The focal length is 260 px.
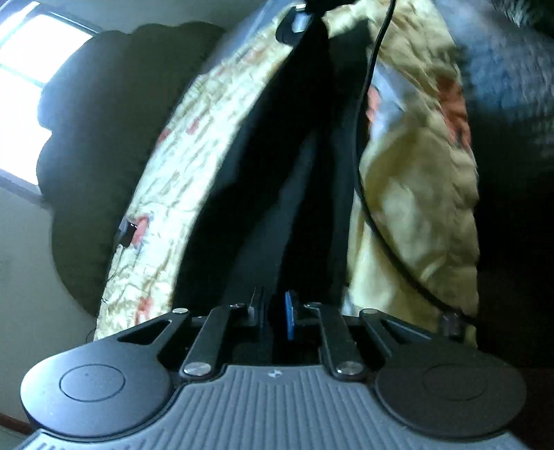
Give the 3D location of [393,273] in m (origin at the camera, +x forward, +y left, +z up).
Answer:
(0.127, -0.063, -0.023)

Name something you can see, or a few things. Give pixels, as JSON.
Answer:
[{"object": "black pants", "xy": [297, 180]}, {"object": "black cable", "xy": [379, 235]}]

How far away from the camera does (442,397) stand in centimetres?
4.1

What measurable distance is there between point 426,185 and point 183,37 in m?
1.959

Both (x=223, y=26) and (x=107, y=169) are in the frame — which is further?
(x=223, y=26)

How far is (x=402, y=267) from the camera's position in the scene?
127 mm

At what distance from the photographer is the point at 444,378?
0.047 metres

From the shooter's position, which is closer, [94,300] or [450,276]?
[450,276]

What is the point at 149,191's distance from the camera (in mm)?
651

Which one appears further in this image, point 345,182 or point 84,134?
point 84,134

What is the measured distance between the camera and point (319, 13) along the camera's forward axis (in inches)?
8.16

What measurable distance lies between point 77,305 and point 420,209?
1.311m

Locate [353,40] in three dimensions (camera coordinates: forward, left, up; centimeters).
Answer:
(23.8, -9.4, 22.6)

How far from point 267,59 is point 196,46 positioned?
4.984ft

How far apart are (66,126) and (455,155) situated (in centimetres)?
146.5

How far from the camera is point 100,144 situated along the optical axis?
3.370ft

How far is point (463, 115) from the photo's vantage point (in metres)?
0.166

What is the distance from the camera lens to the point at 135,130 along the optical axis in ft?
3.786
